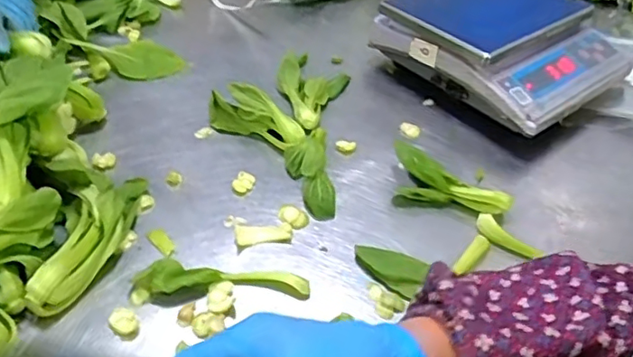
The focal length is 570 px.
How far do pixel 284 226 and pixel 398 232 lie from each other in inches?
5.31

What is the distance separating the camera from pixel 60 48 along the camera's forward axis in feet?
2.823

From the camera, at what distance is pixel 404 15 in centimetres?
82.8

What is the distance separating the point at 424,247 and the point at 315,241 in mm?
127

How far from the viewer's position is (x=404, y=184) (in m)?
0.739

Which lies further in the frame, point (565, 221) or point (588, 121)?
point (588, 121)

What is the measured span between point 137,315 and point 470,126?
525 millimetres

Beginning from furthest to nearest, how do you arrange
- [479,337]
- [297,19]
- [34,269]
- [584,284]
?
[297,19], [34,269], [584,284], [479,337]

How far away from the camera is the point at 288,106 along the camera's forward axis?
847mm

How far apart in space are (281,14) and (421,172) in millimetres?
451

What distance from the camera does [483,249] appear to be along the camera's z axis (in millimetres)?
643

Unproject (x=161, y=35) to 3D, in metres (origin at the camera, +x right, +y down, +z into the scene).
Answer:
(-0.255, -0.234, 0.932)

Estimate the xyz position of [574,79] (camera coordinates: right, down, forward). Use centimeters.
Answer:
(37.2, -14.2, 82.3)

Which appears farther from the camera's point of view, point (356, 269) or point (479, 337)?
point (356, 269)

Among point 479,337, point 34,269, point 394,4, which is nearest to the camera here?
point 479,337

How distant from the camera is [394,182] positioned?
740 millimetres

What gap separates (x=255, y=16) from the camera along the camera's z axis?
100.1 centimetres

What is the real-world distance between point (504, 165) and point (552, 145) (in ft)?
0.301

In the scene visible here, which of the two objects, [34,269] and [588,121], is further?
[588,121]

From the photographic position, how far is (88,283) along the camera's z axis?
586 millimetres

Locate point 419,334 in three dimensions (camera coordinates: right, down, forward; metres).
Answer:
(0.058, 0.088, 0.320)

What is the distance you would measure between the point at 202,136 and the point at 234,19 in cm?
30.8

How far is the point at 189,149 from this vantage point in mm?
753
